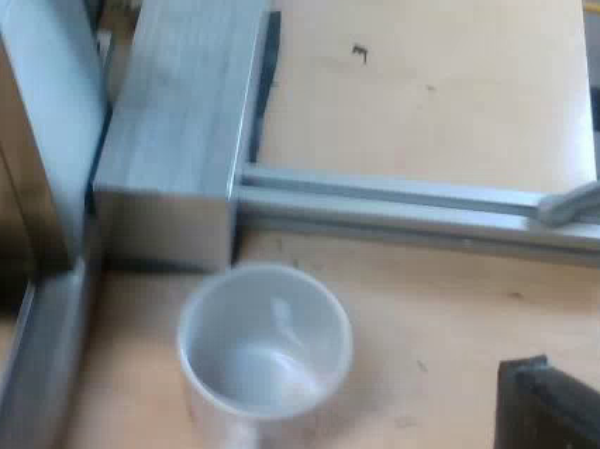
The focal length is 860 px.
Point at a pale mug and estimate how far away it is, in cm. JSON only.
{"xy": [266, 341], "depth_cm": 47.0}
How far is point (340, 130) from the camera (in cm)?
60.2
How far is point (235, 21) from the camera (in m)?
0.54
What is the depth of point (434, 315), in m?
0.52
